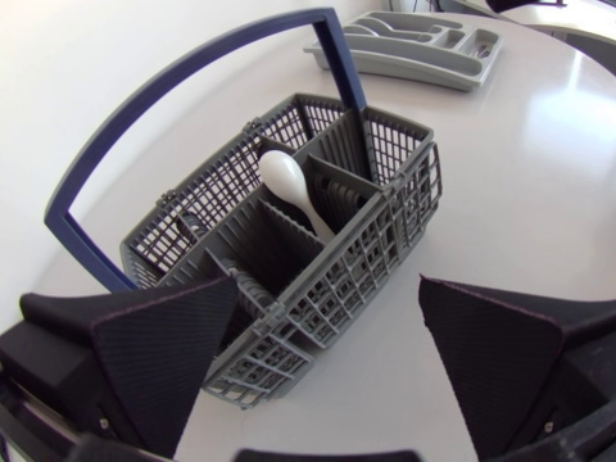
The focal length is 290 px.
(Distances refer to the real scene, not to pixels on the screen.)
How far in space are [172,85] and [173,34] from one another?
1.976ft

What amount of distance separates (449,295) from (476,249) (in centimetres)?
19.5

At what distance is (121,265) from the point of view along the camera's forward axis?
0.376 m

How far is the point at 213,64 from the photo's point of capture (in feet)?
2.055

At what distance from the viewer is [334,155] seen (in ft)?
0.753

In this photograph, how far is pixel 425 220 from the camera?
0.740 ft

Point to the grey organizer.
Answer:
(416, 41)

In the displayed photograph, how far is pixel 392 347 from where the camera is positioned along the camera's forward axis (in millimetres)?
219

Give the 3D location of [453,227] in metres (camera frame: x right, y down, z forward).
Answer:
(0.143, -0.001, 0.261)

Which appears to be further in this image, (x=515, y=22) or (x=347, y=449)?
(x=515, y=22)

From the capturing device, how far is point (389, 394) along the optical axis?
0.645 feet

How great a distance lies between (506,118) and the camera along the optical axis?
32.2 cm

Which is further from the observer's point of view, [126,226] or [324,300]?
[126,226]

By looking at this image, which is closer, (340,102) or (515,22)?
(340,102)

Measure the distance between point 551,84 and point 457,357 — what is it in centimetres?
56.1

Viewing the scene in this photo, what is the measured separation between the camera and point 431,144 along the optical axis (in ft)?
0.585

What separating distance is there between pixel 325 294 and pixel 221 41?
5.98 inches

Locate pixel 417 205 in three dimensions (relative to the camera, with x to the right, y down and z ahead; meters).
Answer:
(0.082, -0.018, 0.206)
